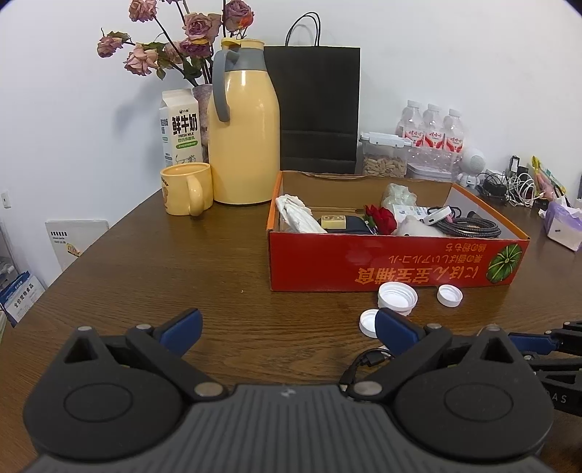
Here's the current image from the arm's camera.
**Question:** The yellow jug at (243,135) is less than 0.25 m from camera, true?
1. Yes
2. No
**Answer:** 2

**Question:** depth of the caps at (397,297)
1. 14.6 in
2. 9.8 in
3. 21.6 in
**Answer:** 2

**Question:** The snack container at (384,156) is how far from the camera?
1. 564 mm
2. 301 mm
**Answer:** 1

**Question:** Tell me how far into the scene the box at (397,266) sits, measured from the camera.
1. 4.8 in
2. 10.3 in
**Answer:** 2

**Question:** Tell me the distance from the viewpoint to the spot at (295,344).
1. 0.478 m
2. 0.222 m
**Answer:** 2

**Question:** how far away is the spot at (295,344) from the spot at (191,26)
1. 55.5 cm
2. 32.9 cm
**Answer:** 1

